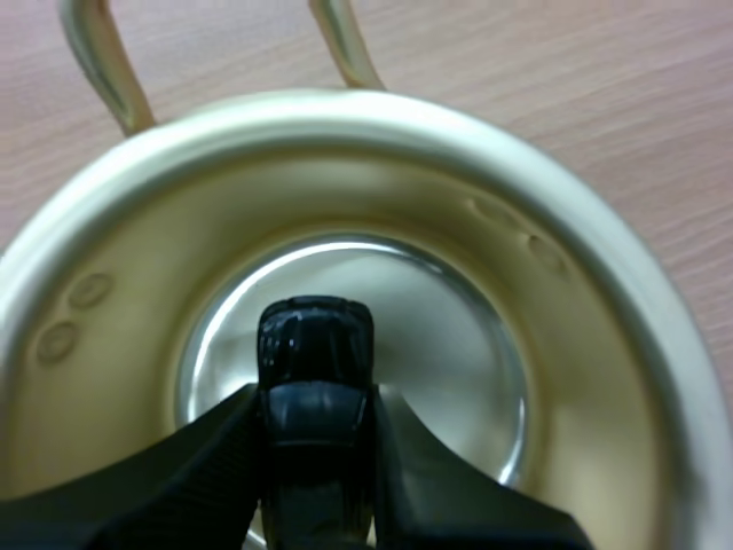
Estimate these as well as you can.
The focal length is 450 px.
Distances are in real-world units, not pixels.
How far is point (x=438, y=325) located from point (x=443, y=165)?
Straight line: 72 mm.

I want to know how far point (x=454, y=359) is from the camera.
152 mm.

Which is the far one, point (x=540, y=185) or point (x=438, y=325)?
Point (x=438, y=325) is the more distant one.

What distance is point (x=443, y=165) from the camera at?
It's roughly 92 mm from the lens.

